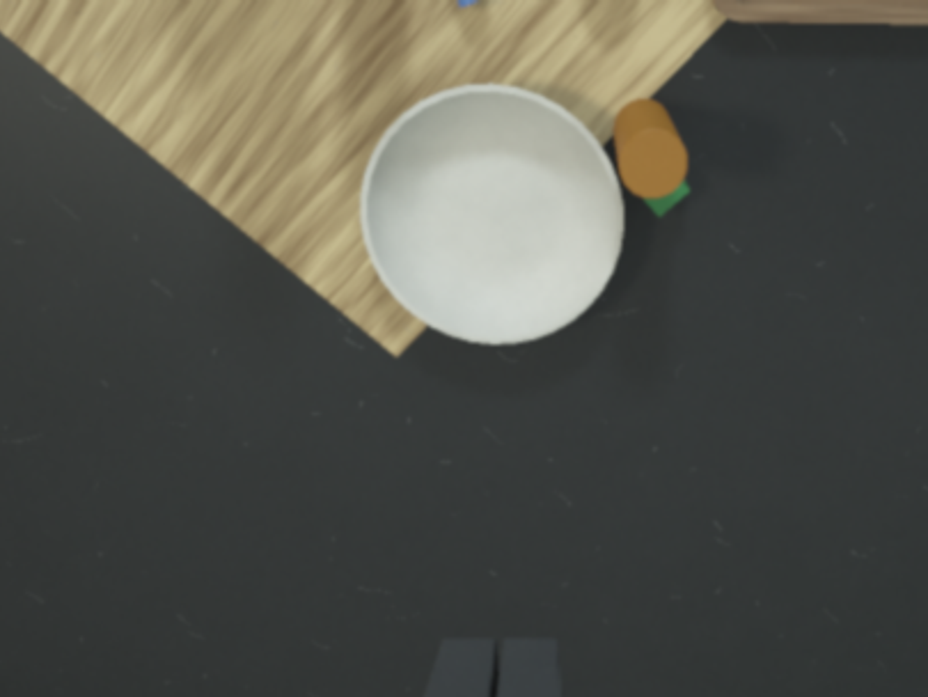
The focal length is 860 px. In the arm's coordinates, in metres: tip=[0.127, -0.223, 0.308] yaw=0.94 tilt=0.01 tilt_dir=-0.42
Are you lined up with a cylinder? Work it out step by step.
Cylinder: at (649, 150)
Spot straight below the gripper: (555, 179)
Offset right in the picture: about 0.041 m
Offset up in the picture: about 0.030 m
Picture right, in the arm's axes = (cos(yaw), sin(yaw)) = (cos(0.94), sin(0.94)) = (0.590, 0.808)
Picture up, in the arm's axes = (-sin(yaw), cos(yaw)) = (-0.808, 0.590)
Move = offset right * picture right + offset up * picture up = 0.041 * (0.590, 0.808) + 0.030 * (-0.808, 0.590) = (0.000, 0.051) m
New position = tip + move = (0.127, -0.223) + (0.000, 0.051) = (0.127, -0.172) m
Distance to move = sqrt(0.000^2 + 0.051^2) = 0.051 m
Lined up (within 0.02 m)? 0.051 >= 0.02, so no
